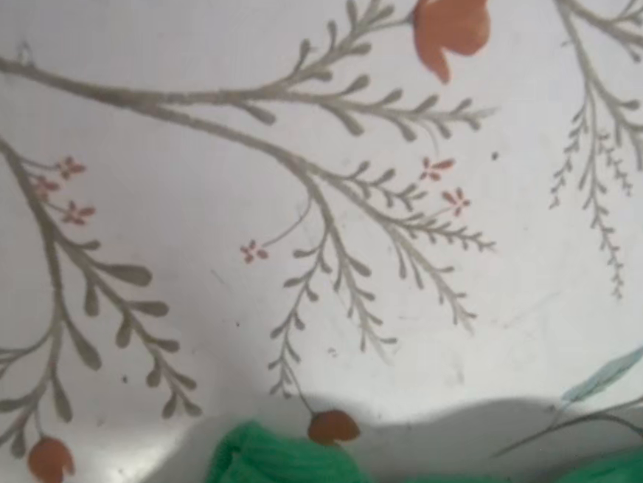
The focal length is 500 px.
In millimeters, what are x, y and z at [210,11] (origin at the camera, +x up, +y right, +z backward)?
(33, -18, -79)

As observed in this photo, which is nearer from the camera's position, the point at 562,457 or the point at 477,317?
the point at 477,317

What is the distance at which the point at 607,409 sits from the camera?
135 mm

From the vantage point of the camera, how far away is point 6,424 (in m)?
0.077

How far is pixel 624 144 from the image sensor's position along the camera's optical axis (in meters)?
0.116

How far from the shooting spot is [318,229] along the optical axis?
93 mm

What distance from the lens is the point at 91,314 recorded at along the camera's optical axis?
0.261ft

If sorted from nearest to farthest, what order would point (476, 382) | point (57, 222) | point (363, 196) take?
point (57, 222) < point (363, 196) < point (476, 382)

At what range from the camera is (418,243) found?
4.03 inches

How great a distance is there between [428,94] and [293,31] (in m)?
0.027

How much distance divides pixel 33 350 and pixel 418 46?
82mm

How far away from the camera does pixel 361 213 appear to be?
0.315 feet

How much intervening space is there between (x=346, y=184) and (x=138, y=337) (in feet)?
0.149

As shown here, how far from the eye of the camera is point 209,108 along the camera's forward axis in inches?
3.20

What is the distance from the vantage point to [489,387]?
11.8cm

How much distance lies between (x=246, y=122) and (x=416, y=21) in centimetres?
3.3

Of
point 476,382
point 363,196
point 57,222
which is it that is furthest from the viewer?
point 476,382

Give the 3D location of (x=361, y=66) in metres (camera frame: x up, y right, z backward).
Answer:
(0.027, 0.006, -0.090)

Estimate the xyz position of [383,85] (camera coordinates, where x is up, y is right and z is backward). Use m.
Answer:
(0.025, 0.010, -0.092)

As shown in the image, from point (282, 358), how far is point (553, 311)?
0.063 m

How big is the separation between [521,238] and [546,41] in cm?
3.4

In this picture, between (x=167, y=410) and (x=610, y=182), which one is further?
(x=610, y=182)

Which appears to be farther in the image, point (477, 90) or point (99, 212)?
point (477, 90)
